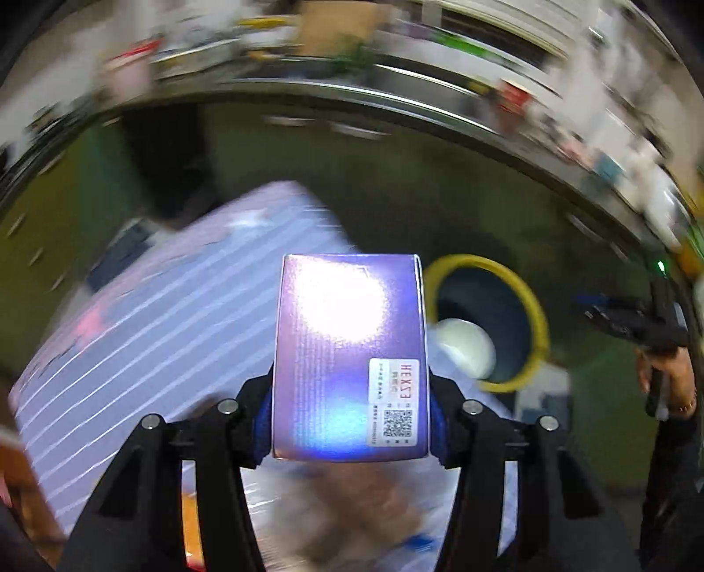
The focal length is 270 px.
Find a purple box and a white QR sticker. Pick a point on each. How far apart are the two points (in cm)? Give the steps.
Purple box: pixel (350, 366), depth ≈ 8.5 cm
White QR sticker: pixel (394, 384), depth ≈ 8.2 cm
Offset in the image plane ≈ 1.5 cm
Depth offset = 8.5 - 8.2 = 0.3 cm
Distance = √(offset in the image plane² + depth offset²) = √(1.5² + 0.3²) = 1.5 cm
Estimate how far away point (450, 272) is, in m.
0.426
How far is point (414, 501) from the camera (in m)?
0.194
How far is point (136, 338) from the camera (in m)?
0.244
